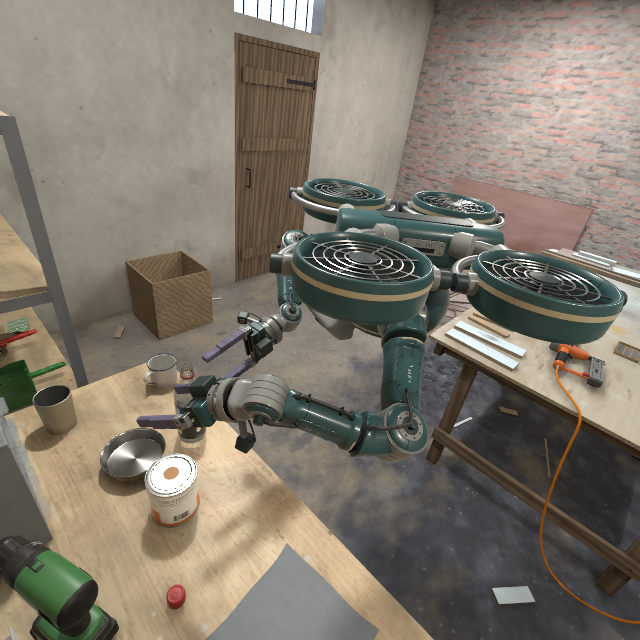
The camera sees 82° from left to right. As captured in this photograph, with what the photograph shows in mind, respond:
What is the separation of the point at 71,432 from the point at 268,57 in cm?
313.6

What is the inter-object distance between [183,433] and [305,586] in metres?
0.479

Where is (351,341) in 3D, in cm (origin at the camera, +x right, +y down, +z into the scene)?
(26.6, 18.2, 312.0)

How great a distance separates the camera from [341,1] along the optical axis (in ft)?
10.567

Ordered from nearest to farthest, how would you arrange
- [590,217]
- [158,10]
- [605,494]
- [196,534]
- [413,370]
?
[413,370] < [196,534] < [605,494] < [158,10] < [590,217]

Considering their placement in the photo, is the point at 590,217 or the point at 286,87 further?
the point at 590,217

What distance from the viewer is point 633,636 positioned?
1.521m

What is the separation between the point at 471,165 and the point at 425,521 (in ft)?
12.831

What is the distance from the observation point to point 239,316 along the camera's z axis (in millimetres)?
883

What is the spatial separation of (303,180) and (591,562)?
362.6cm

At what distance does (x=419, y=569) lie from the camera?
164.4 cm

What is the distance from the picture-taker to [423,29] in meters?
4.091

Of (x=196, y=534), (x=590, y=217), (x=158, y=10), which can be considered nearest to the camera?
(x=196, y=534)

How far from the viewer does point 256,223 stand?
363.4cm

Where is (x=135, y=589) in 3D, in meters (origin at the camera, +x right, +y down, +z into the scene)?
(-0.360, 0.526, 0.721)

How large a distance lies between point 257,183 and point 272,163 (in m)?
0.239

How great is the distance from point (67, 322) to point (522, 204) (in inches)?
169.50

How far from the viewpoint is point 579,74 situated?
3390 millimetres

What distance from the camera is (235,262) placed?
3.660 m

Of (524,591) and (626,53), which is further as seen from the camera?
(626,53)

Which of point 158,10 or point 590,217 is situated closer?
point 158,10

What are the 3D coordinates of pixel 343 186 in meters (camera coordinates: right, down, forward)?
(0.071, -0.401, 1.110)

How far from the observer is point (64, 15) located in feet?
6.714
